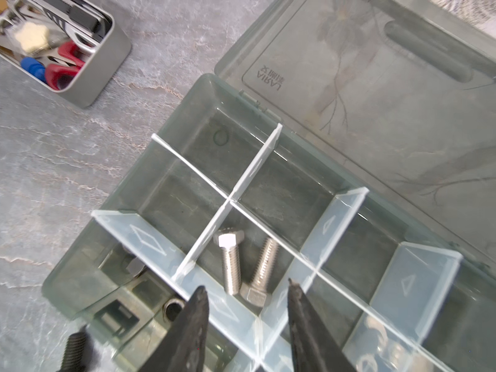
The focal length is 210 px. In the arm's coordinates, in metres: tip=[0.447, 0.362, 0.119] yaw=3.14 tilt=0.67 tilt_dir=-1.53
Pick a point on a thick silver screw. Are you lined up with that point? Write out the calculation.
Thick silver screw: pixel (254, 291)
Spot straight below the gripper: (248, 264)
Offset right in the image ≈ 0.005 m
Offset up in the image ≈ -0.016 m
Image right, in the arm's axes = (cos(yaw), sin(yaw)) = (cos(3.14), sin(3.14)) = (-1.000, 0.002)
Image up, in the arm's axes = (-sin(yaw), cos(yaw)) = (-0.002, -1.000)
Move = offset right × image right + offset up × image up = 0.005 × (-1.000, 0.002) + (-0.016) × (-0.002, -1.000) = (-0.005, 0.016) m
Goal = tip + move = (0.447, 0.362) + (-0.005, 0.016) = (0.442, 0.378) m
Distance to move = √((-0.005)² + 0.016²) = 0.017 m
Lined up (within 0.02 m)? 0.017 < 0.02, so yes
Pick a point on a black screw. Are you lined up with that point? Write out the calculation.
Black screw: pixel (76, 340)
Spot straight below the gripper: (248, 264)
Offset right in the image ≈ -0.146 m
Offset up in the image ≈ -0.059 m
Image right, in the arm's axes = (cos(yaw), sin(yaw)) = (cos(3.14), sin(3.14)) = (-1.000, 0.002)
Image up, in the arm's axes = (-sin(yaw), cos(yaw)) = (-0.002, -1.000)
Move = offset right × image right + offset up × image up = -0.146 × (-1.000, 0.002) + (-0.059) × (-0.002, -1.000) = (0.146, 0.059) m
Goal = tip + move = (0.447, 0.362) + (0.146, 0.059) = (0.593, 0.421) m
Distance to move = √(0.146² + 0.059²) = 0.157 m
Lined up (within 0.02 m)? 0.157 ≥ 0.02, so no
